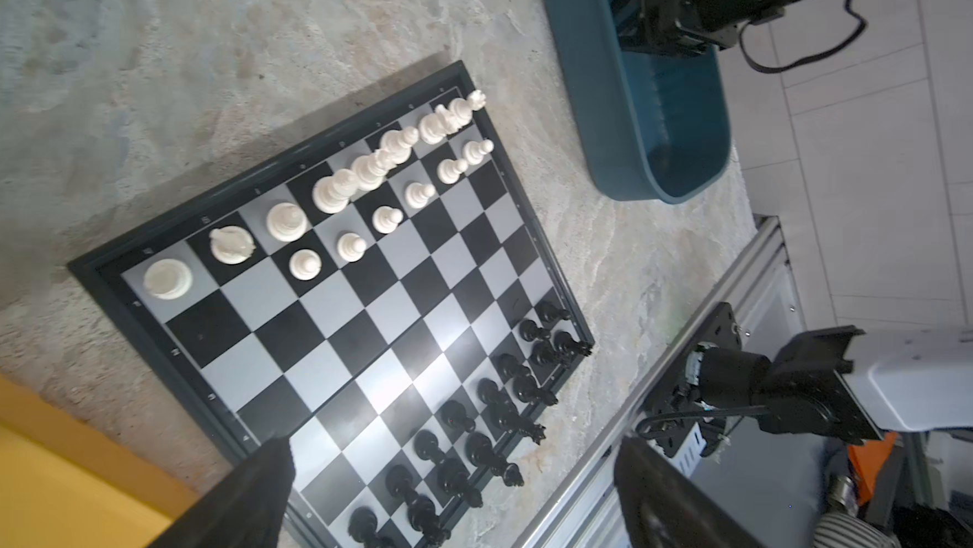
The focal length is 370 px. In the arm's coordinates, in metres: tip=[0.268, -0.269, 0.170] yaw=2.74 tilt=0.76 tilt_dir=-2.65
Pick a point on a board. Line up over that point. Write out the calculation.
Board: at (331, 362)
Where the gripper would land: (324, 360)
Offset right in the picture ≈ 0.004 m
Offset up in the picture ≈ -0.002 m
Picture right, in the arm's axes = (cos(yaw), sin(yaw)) = (cos(2.74), sin(2.74)) = (-0.920, 0.391)
Picture up, in the arm's axes = (-sin(yaw), cos(yaw)) = (-0.391, -0.920)
Move = offset right · picture right + offset up · picture up = 0.004 · (-0.920, 0.391) + (-0.002) · (-0.391, -0.920) = (-0.003, 0.003) m
Goal = tip + move = (0.268, -0.269) + (-0.003, 0.003) = (0.265, -0.266) m
Length of the move = √((-0.003)² + 0.003²) = 0.004 m
Already lined up (within 0.02 m)? 0.004 < 0.02, so yes
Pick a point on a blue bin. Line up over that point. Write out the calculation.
Blue bin: at (646, 102)
Where the gripper would land: (324, 360)
Offset right in the picture ≈ 0.352 m
Offset up in the picture ≈ 0.234 m
Picture right, in the arm's axes = (cos(yaw), sin(yaw)) = (cos(2.74), sin(2.74)) = (-0.920, 0.391)
Picture up, in the arm's axes = (-sin(yaw), cos(yaw)) = (-0.391, -0.920)
Move = offset right · picture right + offset up · picture up = 0.352 · (-0.920, 0.391) + 0.234 · (-0.391, -0.920) = (-0.415, -0.078) m
Goal = tip + move = (0.268, -0.269) + (-0.415, -0.078) = (-0.147, -0.347) m
Length of the move = √((-0.415)² + (-0.078)²) = 0.422 m
Already lined up (within 0.02 m)? 0.422 ≥ 0.02, so no
